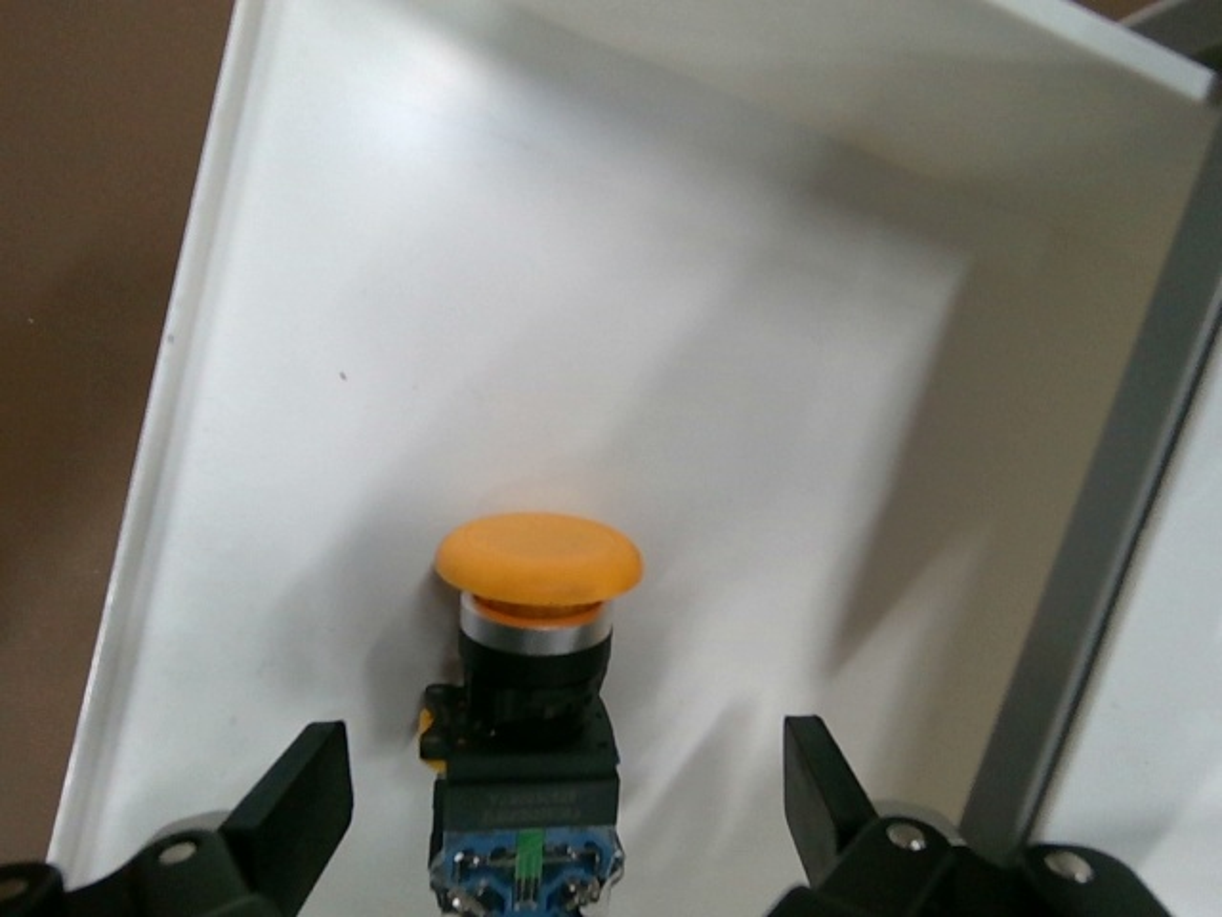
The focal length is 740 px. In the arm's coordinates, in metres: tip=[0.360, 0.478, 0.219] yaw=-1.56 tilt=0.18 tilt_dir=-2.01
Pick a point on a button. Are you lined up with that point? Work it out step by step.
Button: pixel (537, 717)
Spot straight below the gripper: (567, 730)
Gap right in the picture ≈ -0.008 m
Gap up in the picture ≈ 0.025 m
Picture right, in the arm's axes = (cos(yaw), sin(yaw)) = (cos(-1.56), sin(-1.56)) = (0.011, -1.000)
Picture up, in the arm's axes = (-sin(yaw), cos(yaw)) = (1.000, 0.011)
Move = gap right * picture right + gap up * picture up = -0.008 * (0.011, -1.000) + 0.025 * (1.000, 0.011) = (0.025, 0.008) m
Goal = tip + move = (0.360, 0.478) + (0.025, 0.008) = (0.385, 0.486) m
Distance to move = sqrt(0.025^2 + 0.008^2) = 0.026 m
Lined up (within 0.02 m)? 0.026 >= 0.02, so no
